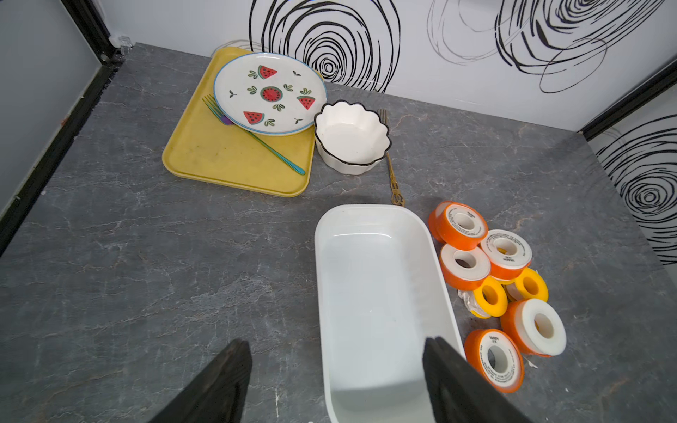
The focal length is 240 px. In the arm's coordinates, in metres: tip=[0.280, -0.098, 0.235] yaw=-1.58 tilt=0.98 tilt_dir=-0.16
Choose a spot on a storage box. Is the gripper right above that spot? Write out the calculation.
Storage box: pixel (370, 293)
Going straight down, the gripper lands at: (294, 349)
Error right in the image: about 0.102 m
Error up in the image: about 0.067 m
Image right, in the arm's axes = (cos(yaw), sin(yaw)) = (cos(-1.58), sin(-1.58)) = (-0.009, -1.000)
Image up, in the arm's axes = (-sin(yaw), cos(yaw)) = (1.000, -0.009)
Move = error right * image right + error up * image up = 0.102 * (-0.009, -1.000) + 0.067 * (1.000, -0.009) = (0.066, -0.103) m
Goal = tip + move = (0.280, -0.098) + (0.066, -0.103) = (0.346, -0.201) m
Distance to move = sqrt(0.066^2 + (-0.103)^2) = 0.122 m
Lined up (within 0.02 m)? 0.122 >= 0.02, so no
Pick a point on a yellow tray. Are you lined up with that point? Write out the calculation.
Yellow tray: pixel (204, 154)
Going straight down, the gripper lands at: (294, 349)
Error right in the image: about -0.165 m
Error up in the image: about 0.260 m
Image right, in the arm's axes = (cos(yaw), sin(yaw)) = (cos(-1.58), sin(-1.58)) = (-0.009, -1.000)
Image up, in the arm's axes = (-sin(yaw), cos(yaw)) = (1.000, -0.009)
Move = error right * image right + error up * image up = -0.165 * (-0.009, -1.000) + 0.260 * (1.000, -0.009) = (0.261, 0.163) m
Goal = tip + move = (0.280, -0.098) + (0.261, 0.163) = (0.541, 0.065) m
Distance to move = sqrt(0.261^2 + 0.163^2) = 0.308 m
Lined up (within 0.02 m)? 0.308 >= 0.02, so no
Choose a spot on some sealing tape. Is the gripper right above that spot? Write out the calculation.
Sealing tape: pixel (476, 233)
Going straight down, the gripper lands at: (294, 349)
Error right in the image: about 0.256 m
Error up in the image: about 0.144 m
Image right, in the arm's axes = (cos(yaw), sin(yaw)) = (cos(-1.58), sin(-1.58)) = (-0.009, -1.000)
Image up, in the arm's axes = (-sin(yaw), cos(yaw)) = (1.000, -0.009)
Move = error right * image right + error up * image up = 0.256 * (-0.009, -1.000) + 0.144 * (1.000, -0.009) = (0.142, -0.257) m
Goal = tip + move = (0.280, -0.098) + (0.142, -0.257) = (0.422, -0.355) m
Distance to move = sqrt(0.142^2 + (-0.257)^2) = 0.294 m
Lined up (within 0.02 m)? 0.294 >= 0.02, so no
